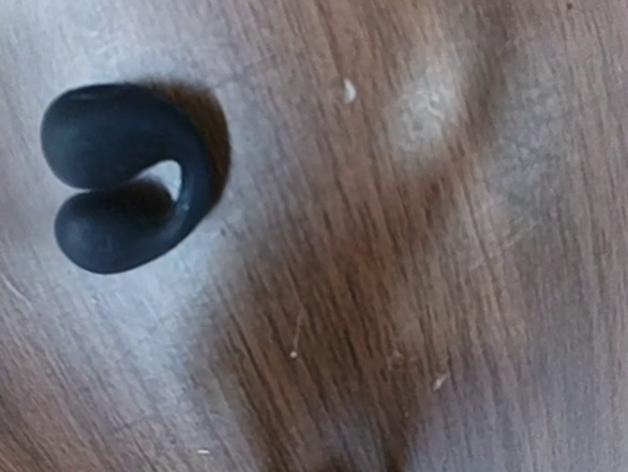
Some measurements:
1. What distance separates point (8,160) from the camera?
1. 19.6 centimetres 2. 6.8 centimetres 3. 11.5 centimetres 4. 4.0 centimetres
2.
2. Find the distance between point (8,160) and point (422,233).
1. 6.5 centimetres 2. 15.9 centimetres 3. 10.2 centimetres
1.
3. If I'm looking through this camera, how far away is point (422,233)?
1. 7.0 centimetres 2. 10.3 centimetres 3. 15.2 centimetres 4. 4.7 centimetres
1.
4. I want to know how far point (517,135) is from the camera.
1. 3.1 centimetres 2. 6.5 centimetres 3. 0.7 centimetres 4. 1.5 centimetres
2.
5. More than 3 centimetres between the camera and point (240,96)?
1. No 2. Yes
2.
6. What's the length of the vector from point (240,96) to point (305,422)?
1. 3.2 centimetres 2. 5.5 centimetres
2.
